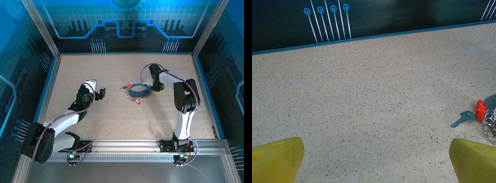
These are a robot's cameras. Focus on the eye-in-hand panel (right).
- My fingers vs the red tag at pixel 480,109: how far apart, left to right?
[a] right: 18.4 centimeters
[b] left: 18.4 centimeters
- [a] right: 18.4 centimeters
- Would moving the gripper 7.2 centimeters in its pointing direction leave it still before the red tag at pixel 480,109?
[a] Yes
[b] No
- [a] Yes
